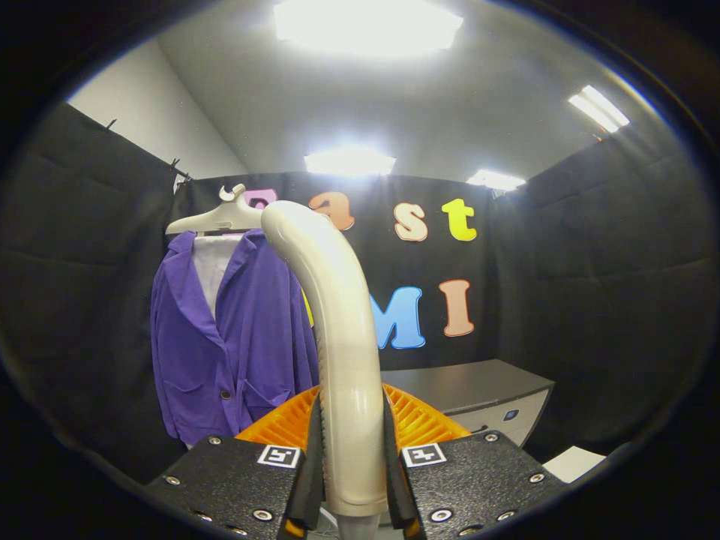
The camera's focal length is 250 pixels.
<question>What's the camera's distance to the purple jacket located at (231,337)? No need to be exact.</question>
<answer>around 16 inches</answer>
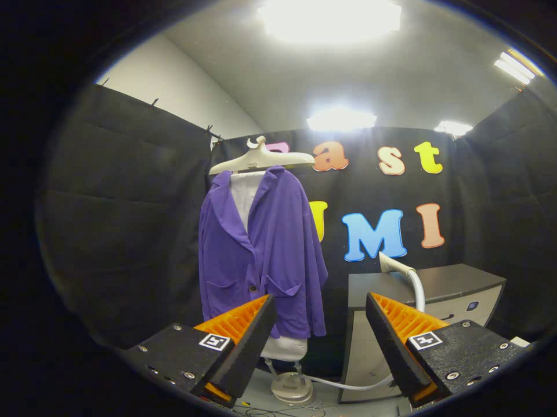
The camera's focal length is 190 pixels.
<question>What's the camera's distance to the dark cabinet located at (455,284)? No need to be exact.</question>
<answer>around 13 inches</answer>
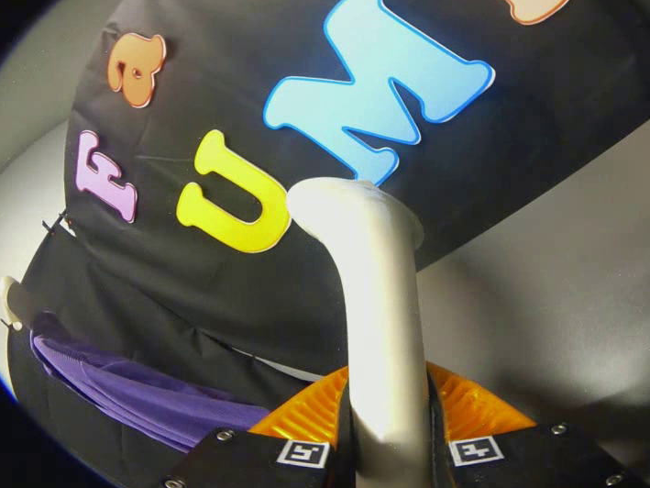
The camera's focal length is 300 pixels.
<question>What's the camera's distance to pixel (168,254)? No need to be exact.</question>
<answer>around 34 inches</answer>
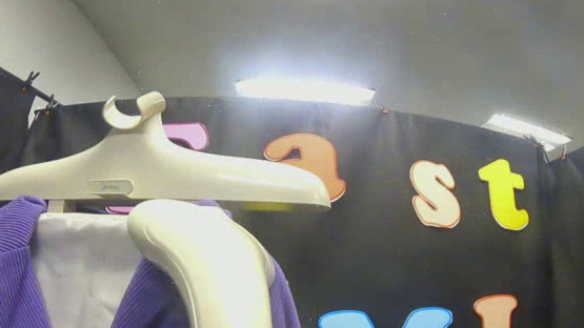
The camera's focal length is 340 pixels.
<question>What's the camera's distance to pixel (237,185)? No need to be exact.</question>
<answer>around 11 inches</answer>
